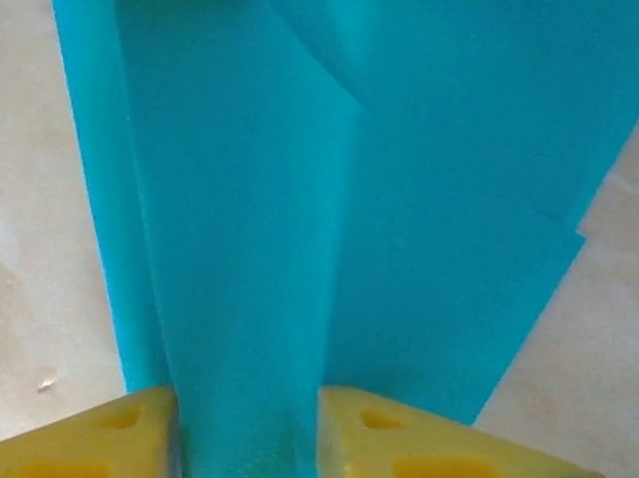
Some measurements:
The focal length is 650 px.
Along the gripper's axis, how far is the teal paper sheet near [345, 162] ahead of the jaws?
2.0 cm.

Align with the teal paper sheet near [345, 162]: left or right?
Right.

